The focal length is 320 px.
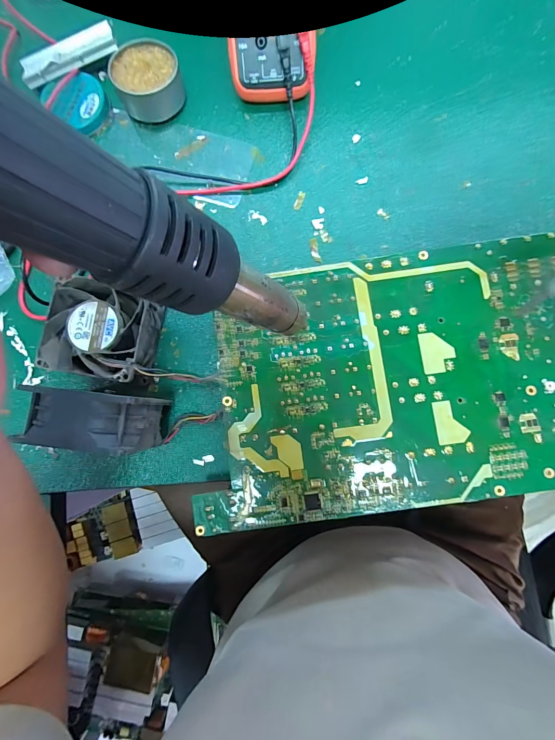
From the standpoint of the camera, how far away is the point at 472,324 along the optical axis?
0.251m

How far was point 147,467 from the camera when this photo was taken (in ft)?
0.933

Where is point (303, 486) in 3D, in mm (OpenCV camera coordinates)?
(20, 88, 242)

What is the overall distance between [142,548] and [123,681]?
0.244m

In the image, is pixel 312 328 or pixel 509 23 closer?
pixel 312 328

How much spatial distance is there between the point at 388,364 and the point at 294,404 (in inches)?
3.18

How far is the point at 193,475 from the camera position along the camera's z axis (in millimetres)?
281

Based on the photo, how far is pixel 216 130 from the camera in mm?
321

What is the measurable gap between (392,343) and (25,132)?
23.7 cm

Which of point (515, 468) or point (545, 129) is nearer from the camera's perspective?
point (515, 468)

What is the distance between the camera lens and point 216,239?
0.109m

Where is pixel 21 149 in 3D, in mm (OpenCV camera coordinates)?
(-51, -44, 64)

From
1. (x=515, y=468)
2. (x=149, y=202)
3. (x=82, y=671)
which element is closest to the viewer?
(x=149, y=202)

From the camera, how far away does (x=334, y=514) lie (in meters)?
0.239

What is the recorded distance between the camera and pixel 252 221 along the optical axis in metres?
0.306

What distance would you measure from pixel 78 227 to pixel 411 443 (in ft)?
0.794

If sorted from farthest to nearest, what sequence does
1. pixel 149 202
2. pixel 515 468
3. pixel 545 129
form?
1. pixel 545 129
2. pixel 515 468
3. pixel 149 202

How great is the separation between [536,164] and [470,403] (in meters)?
0.254

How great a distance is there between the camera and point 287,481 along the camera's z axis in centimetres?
24.3

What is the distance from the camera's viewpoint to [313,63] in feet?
0.949

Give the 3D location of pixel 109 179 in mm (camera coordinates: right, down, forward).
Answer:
(-42, -47, 80)

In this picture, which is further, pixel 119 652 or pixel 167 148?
pixel 119 652

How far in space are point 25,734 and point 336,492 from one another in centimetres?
22.3
